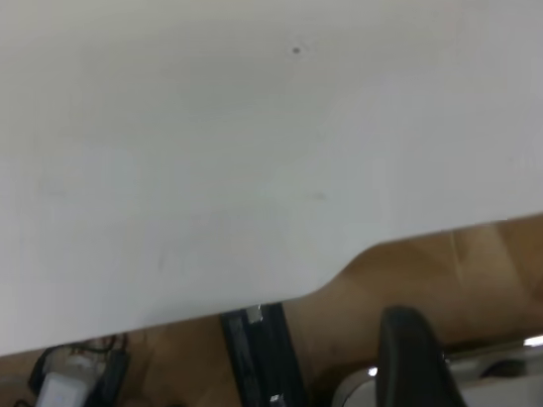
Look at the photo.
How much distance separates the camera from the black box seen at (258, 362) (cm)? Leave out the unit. 129
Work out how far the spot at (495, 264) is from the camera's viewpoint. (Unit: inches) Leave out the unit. 53
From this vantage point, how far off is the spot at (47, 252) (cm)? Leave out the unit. 38
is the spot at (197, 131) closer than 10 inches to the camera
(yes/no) No
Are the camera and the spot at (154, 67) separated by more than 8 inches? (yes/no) Yes
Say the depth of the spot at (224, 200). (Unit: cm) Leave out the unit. 39
